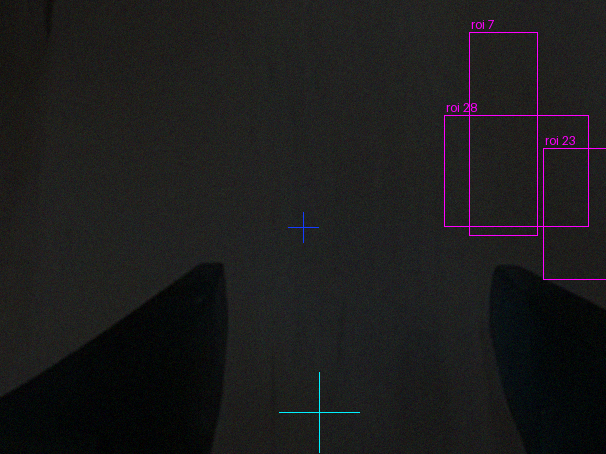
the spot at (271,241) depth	14 centimeters
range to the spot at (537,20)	16 centimeters
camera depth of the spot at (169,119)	14 centimeters
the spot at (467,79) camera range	15 centimeters
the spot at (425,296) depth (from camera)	14 centimeters
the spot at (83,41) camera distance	15 centimeters
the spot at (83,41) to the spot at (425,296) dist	9 centimeters
